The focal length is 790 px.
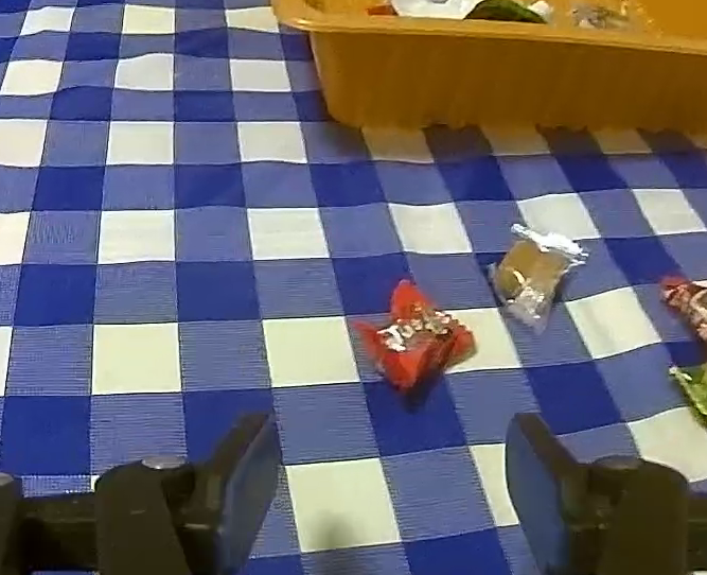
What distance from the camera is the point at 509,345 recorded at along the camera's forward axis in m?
0.27

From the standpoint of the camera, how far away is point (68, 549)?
0.298 feet

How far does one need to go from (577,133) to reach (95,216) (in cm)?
22.0

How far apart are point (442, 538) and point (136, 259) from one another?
14.2cm

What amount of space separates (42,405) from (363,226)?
137 mm

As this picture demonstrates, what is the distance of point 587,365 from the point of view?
264mm

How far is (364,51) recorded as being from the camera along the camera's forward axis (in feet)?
0.99

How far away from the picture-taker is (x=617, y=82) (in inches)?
13.05

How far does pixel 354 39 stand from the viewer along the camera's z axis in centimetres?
29.5

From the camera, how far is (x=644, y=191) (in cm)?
33.4

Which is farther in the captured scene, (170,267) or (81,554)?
(170,267)

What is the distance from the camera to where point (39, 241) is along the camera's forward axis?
27.2cm

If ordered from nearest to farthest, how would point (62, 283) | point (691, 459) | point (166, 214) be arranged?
point (691, 459)
point (62, 283)
point (166, 214)

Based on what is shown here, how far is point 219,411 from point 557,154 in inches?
7.82

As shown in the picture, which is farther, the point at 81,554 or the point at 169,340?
the point at 169,340

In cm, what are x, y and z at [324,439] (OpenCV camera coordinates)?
(-0.9, 4.5, 23.1)

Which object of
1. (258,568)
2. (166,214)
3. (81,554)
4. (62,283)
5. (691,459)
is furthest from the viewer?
(166,214)

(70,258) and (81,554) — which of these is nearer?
(81,554)

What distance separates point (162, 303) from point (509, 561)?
5.44 inches

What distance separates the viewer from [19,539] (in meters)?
0.08

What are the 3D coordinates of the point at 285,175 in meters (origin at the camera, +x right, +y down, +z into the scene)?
(-0.027, -0.045, 0.316)

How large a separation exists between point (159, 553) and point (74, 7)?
0.38m

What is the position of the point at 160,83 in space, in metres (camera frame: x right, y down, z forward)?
(-0.090, -0.093, 0.351)
